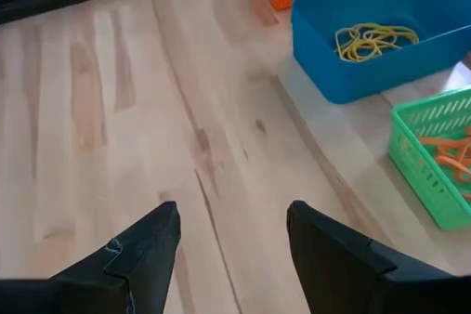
Quick one: lateral offset from the jaws to the blue basket at (x=462, y=19)?
[A] 27.3 centimetres right
[B] 27.3 centimetres left
Answer: [A]
How far is the green basket at (x=437, y=116) displaced sideways from the gripper fingers?
[A] 20.0 centimetres right
[B] 20.0 centimetres left
Answer: [A]
Before grasping, in my camera's picture, do I need to go up or down to point straight at the blue basket at (x=462, y=19)?
[A] down
[B] up
Answer: [B]
How far forward of the tool tip is the blue basket at (x=462, y=19), along the tool axis?
[A] 255.7 centimetres
[B] 58.1 centimetres
[C] 27.7 centimetres
[D] 121.8 centimetres
Answer: [C]
What is the forward (approach-axis) distance from the jaw tips to the green basket at (x=437, y=116)?
[A] 27.1 centimetres
[B] 17.9 centimetres
Answer: [B]
